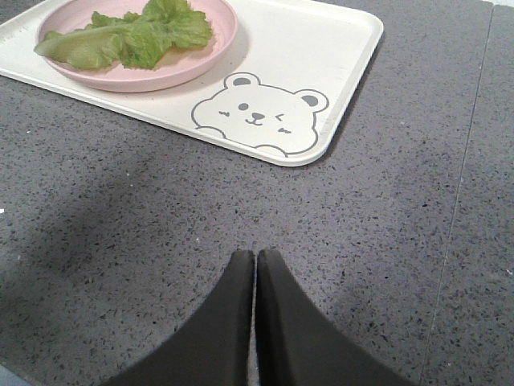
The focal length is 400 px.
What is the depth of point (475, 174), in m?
0.306
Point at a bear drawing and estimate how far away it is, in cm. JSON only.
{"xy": [268, 118], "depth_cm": 34.8}
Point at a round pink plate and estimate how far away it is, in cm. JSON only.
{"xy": [179, 67], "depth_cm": 39.5}
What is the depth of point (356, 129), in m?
0.340
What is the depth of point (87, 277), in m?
0.247
